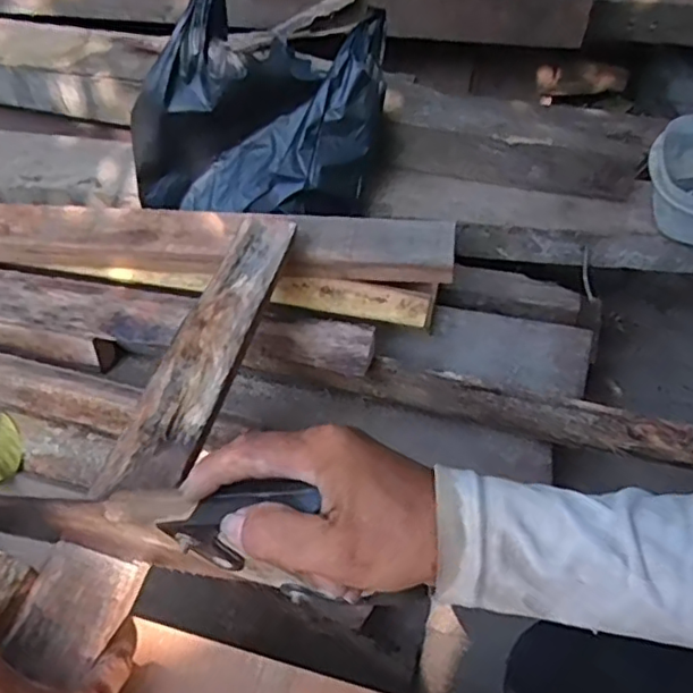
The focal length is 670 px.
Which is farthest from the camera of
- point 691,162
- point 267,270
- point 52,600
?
point 691,162

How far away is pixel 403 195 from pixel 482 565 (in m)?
0.626

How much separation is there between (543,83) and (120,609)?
3.788ft

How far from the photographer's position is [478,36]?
38.55 inches

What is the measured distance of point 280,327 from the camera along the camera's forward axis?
29.31 inches

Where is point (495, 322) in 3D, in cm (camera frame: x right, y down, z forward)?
(17.7, -2.8, 79.9)

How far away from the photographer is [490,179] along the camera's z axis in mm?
866

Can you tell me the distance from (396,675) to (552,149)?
626mm

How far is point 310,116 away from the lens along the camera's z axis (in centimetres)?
77.7

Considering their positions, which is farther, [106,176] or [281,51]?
[106,176]

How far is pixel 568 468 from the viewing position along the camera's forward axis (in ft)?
3.170

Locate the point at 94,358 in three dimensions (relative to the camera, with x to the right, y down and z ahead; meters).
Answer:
(-0.308, 0.015, 0.833)

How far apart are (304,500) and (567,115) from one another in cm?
92.0

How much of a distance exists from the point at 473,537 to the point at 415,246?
0.473 m

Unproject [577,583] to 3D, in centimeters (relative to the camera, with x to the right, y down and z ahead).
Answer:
(10.8, 11.0, 31.3)

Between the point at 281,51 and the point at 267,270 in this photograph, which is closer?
the point at 267,270

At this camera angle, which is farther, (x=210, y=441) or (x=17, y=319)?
(x=17, y=319)

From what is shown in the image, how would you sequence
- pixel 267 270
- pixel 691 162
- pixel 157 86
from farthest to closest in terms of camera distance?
pixel 691 162
pixel 157 86
pixel 267 270

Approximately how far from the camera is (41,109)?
40.97 inches

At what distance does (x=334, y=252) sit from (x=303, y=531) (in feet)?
1.602

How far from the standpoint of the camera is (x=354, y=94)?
77.3cm

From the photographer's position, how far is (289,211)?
79.5 cm

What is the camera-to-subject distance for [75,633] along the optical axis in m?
0.443
